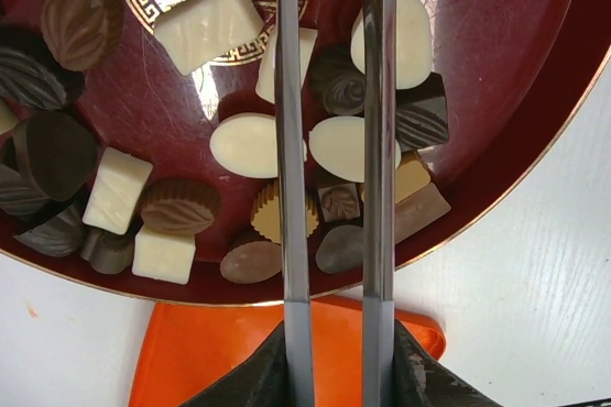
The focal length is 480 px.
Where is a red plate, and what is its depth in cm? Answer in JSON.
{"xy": [523, 50], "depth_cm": 20.1}
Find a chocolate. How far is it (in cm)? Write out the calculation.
Position in the image: (11, 59)
Endpoints: (2, 96), (45, 47)
Apparent size = sqrt((45 - 2)^2 + (96 - 47)^2) = 65 px
Actual size: about 2.4 cm
Depth = focal length * actual size / apparent size = 480 * 2.4 / 65 = 17.7 cm
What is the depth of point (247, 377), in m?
0.10
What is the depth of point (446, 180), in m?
0.24
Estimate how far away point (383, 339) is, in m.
0.11
